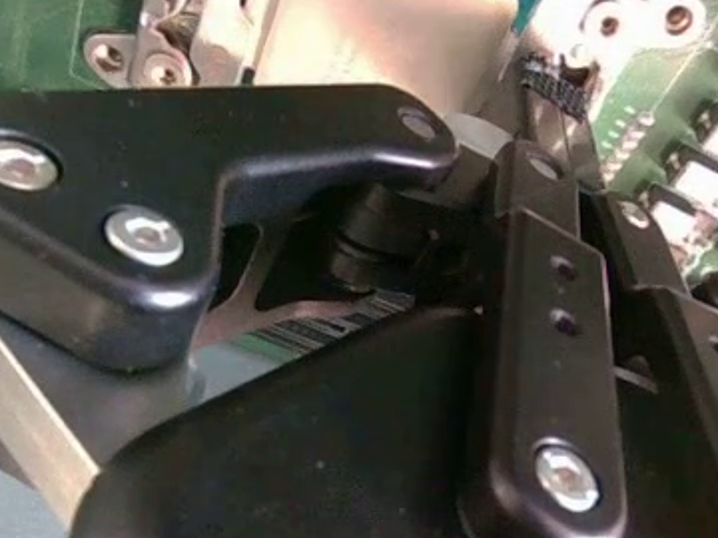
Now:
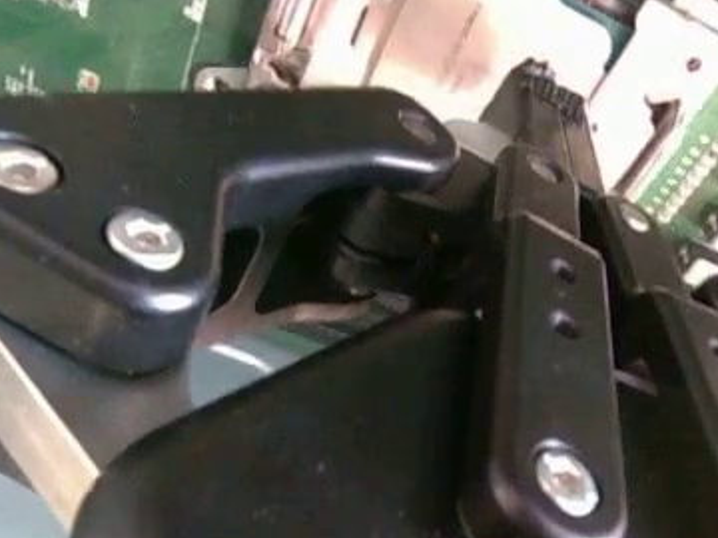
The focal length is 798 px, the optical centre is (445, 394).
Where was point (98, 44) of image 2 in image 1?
out of view
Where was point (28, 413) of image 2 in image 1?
on the gripper
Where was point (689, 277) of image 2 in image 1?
hidden
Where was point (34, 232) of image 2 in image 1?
on the gripper
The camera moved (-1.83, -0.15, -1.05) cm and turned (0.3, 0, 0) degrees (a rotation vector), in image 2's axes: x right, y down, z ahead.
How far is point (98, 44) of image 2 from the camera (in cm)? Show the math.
In image 1: out of view, so can't triangulate
Estimated depth ≈ 16.1 cm
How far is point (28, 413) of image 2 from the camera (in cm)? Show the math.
In image 1: it moves with the camera, so can't triangulate
Estimated depth ≈ 6.8 cm
